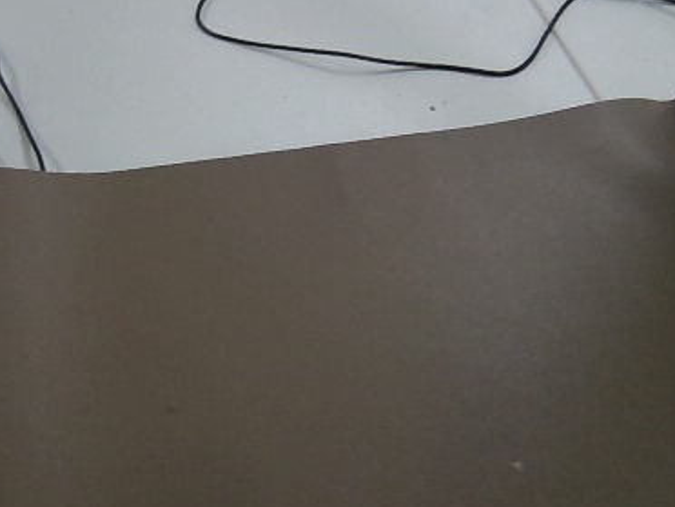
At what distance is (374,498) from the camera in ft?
0.881

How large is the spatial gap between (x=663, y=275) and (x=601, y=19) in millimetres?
279

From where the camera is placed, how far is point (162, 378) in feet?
0.955

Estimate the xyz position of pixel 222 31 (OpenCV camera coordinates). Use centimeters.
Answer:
(-7.5, -14.4, 53.8)

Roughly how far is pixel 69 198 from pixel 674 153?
248 millimetres

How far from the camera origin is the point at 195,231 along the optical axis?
327 millimetres

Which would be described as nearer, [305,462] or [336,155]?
[305,462]

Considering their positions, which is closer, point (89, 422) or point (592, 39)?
point (89, 422)

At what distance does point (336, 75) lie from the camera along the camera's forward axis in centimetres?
50.7

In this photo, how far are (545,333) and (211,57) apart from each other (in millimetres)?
305

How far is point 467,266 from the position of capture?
319 mm

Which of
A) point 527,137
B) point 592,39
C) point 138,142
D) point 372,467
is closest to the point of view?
point 372,467

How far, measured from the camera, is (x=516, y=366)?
0.968ft

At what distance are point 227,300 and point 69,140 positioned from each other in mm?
199

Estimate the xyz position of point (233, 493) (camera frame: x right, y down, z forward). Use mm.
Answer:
(-33, 75, 269)

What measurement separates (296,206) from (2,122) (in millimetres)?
226

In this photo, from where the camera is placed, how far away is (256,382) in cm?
29.1

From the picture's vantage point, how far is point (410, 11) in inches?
21.80

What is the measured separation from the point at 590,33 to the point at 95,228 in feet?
1.154

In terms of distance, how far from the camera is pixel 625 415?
0.938 feet

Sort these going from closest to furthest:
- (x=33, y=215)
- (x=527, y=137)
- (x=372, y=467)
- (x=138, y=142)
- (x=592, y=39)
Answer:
(x=372, y=467) → (x=33, y=215) → (x=527, y=137) → (x=138, y=142) → (x=592, y=39)

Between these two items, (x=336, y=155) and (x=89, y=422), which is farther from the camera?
(x=336, y=155)

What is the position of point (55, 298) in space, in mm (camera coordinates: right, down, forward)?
(-105, 17, 309)
